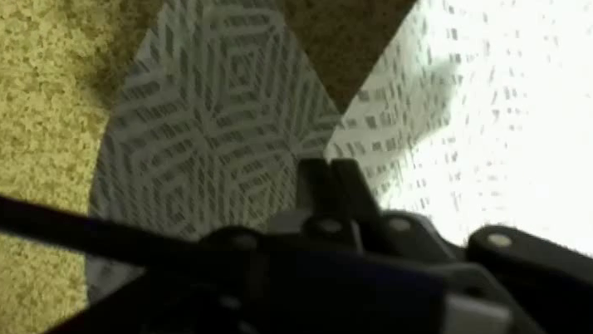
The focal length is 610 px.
[INFO] camera depth of the spot at pixel (124, 39): 358 mm
[INFO] the spot at pixel (44, 197) observed depth: 432 mm
[INFO] 3D distance between the spot at pixel (124, 39) and the spot at pixel (52, 297): 242 mm
[INFO] the spot at pixel (40, 162) depth value: 416 mm
